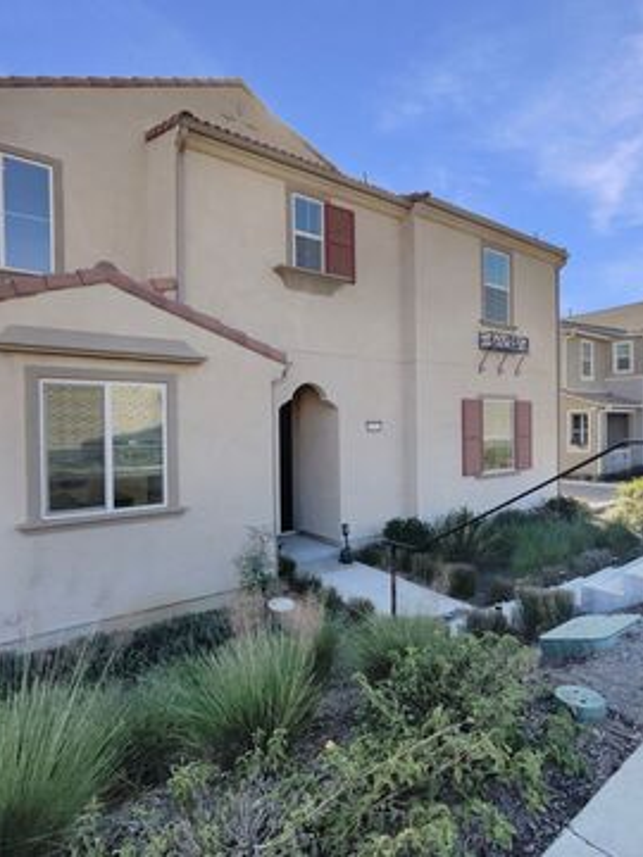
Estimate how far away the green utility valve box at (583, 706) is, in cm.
326.0
